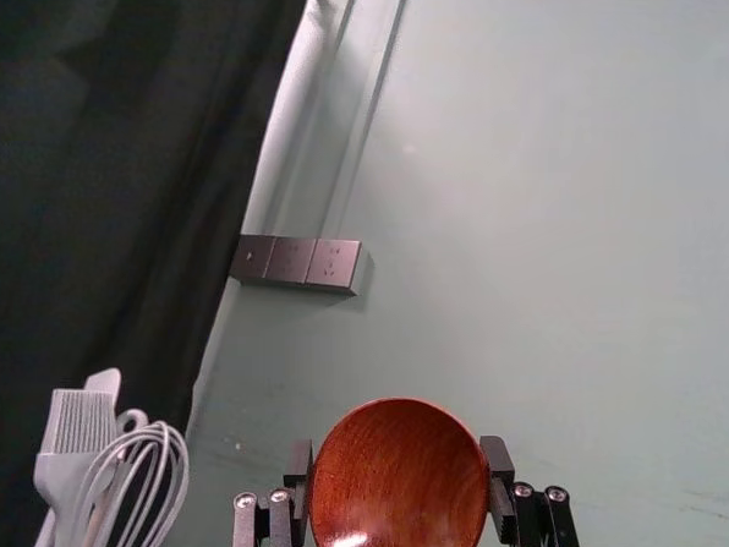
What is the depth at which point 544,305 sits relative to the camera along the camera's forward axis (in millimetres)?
695

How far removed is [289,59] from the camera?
109.6 centimetres

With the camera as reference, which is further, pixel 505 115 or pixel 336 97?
pixel 336 97

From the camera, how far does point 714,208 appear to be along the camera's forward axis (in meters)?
0.65

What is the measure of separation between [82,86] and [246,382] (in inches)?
21.44

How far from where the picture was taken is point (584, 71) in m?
0.81

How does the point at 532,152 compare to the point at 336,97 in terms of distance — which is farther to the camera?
the point at 336,97

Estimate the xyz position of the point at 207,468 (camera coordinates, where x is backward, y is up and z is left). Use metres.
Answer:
(-0.811, -0.332, 0.268)

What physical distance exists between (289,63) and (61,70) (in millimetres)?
499

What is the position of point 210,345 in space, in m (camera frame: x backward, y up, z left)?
(-0.888, -0.134, 0.284)

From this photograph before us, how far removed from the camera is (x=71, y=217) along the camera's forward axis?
2.398 feet

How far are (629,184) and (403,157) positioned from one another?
37.7 centimetres

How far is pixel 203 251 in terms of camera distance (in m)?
0.89

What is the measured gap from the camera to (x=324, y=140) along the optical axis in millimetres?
985

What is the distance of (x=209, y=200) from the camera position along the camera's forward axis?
0.90 m

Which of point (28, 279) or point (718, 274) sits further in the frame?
point (28, 279)

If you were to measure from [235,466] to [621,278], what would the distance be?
0.66m
